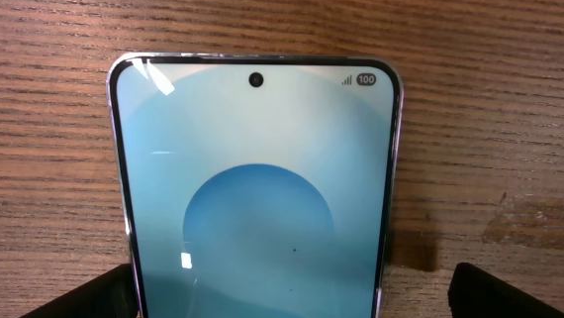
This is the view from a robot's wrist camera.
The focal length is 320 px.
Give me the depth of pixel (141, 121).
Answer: 0.084 metres.
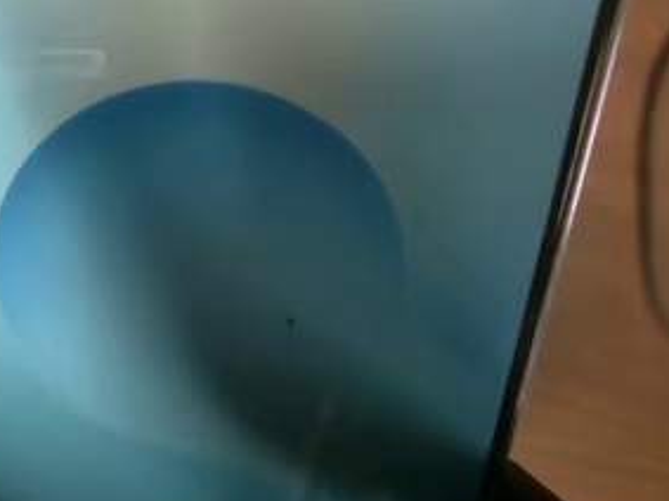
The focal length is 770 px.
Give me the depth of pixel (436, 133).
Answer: 0.076 metres.
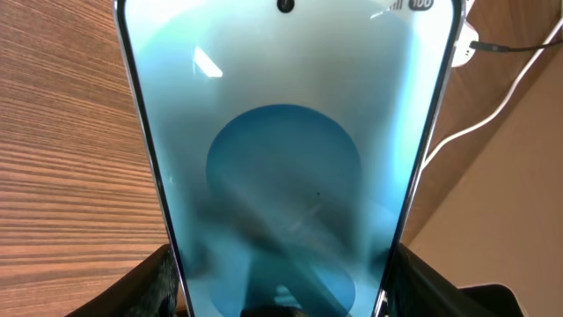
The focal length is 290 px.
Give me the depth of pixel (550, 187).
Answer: 0.602 metres.
